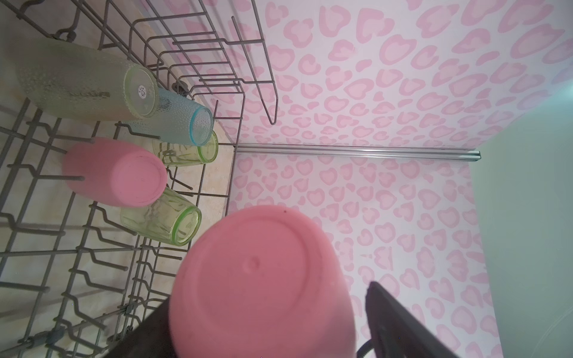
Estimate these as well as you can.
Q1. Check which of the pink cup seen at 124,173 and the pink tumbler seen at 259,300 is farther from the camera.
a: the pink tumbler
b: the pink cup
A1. b

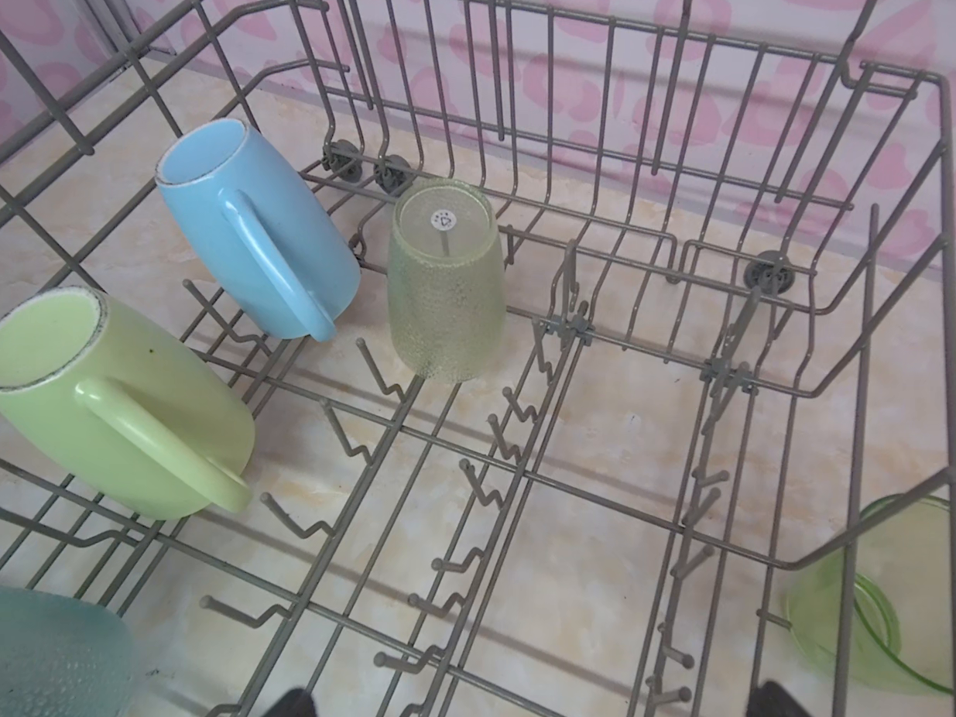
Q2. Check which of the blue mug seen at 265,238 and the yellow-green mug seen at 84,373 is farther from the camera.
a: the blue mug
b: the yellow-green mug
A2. a

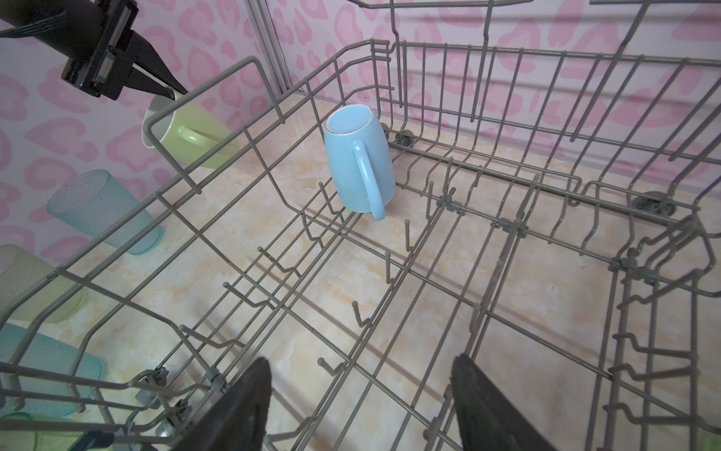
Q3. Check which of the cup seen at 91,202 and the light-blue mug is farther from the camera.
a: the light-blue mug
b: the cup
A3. b

